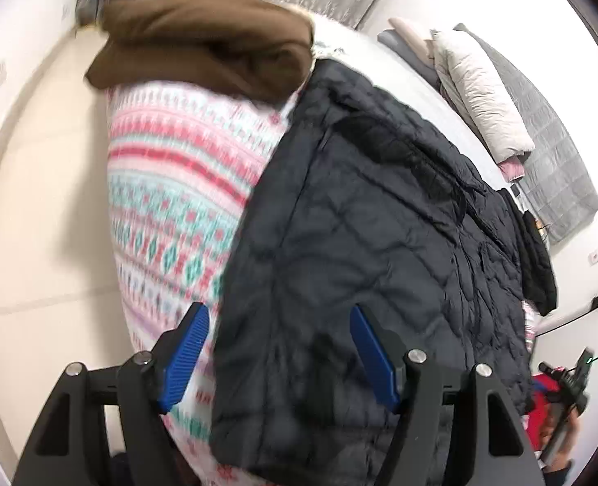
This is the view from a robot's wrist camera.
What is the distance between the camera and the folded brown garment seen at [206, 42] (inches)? approx. 8 in
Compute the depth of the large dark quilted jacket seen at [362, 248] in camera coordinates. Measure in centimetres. approx. 19 cm
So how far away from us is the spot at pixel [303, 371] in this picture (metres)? approx. 0.13 m
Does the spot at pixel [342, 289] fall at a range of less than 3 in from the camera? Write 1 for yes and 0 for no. 0
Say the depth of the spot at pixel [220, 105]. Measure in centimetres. approx. 22 cm
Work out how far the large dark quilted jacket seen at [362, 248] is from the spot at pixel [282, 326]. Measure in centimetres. approx. 9 cm
